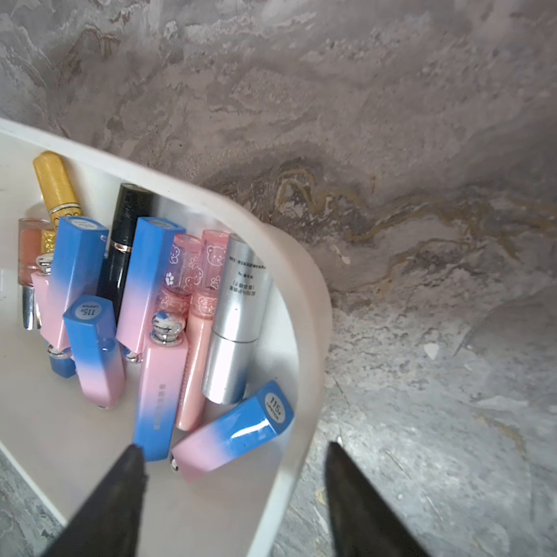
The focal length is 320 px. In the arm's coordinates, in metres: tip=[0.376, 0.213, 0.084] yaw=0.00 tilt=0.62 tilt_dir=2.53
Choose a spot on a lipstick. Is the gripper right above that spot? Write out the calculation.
Lipstick: at (246, 277)
Where the gripper would land: (315, 376)
Error right in the picture: about -0.024 m
Error up in the picture: about 0.046 m
Picture right, in the arm's axes = (cos(yaw), sin(yaw)) = (cos(0.00), sin(0.00)) = (1.000, 0.000)
Picture up, in the arm's axes = (-sin(yaw), cos(yaw)) = (0.000, 1.000)
Move = error right * picture right + error up * picture up = -0.024 * (1.000, 0.000) + 0.046 * (0.000, 1.000) = (-0.024, 0.046) m
Target = tip + move = (0.376, 0.213) + (-0.024, 0.046) = (0.352, 0.259) m
Distance to move = sqrt((-0.024)^2 + 0.046^2) = 0.052 m
Lined up (within 0.02 m)? 0.052 >= 0.02, so no
